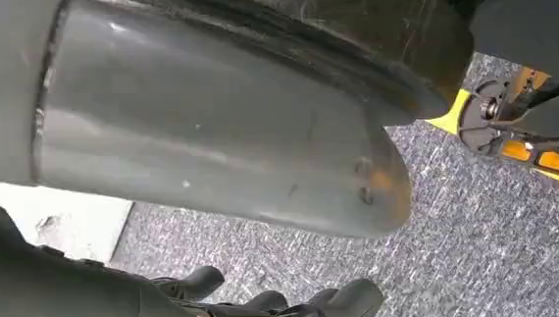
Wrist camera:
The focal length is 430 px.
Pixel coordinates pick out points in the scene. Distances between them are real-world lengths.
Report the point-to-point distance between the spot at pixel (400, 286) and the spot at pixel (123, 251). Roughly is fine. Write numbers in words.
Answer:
thirty-four inches
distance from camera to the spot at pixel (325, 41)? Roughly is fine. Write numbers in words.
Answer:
three inches
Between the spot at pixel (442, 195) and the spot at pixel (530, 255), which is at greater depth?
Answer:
the spot at pixel (442, 195)
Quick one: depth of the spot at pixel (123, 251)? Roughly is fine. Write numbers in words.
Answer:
forty-eight inches
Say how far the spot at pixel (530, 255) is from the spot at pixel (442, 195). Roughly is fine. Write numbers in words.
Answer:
six inches
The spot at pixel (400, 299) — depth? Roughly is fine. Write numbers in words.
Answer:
twenty-six inches
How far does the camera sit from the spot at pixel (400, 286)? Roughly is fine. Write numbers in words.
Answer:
twenty-six inches
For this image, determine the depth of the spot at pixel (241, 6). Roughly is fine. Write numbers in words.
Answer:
three inches
